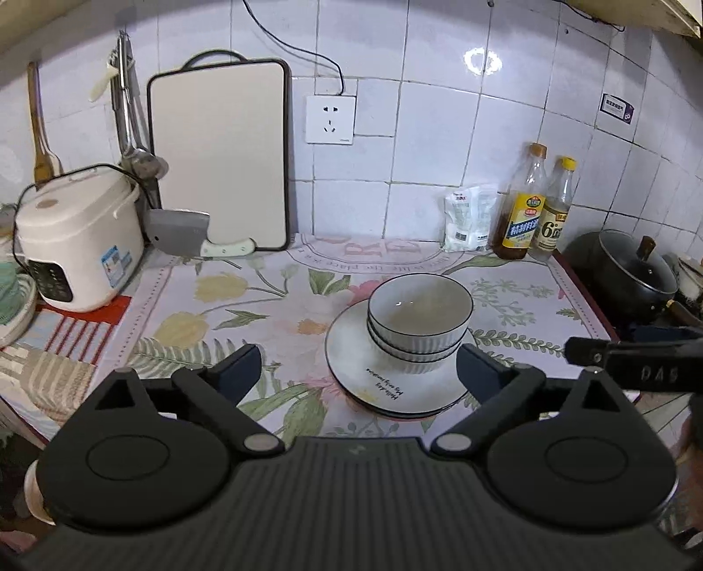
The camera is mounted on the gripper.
Input: What's the 3D distance the spot at (290, 435) to the cutting board at pixel (220, 154)?
[A] 38.2 inches
[B] 9.4 inches
[C] 18.9 inches
[D] 4.6 inches
Output: C
Input: What's the range from the camera to the rice cooker at pixel (75, 242)?
[A] 14.8 inches
[B] 4.0 inches
[C] 7.7 inches
[D] 28.3 inches
Output: A
Input: Range to the spot at (394, 149)?
[A] 36.8 inches
[B] 23.2 inches
[C] 14.6 inches
Output: B
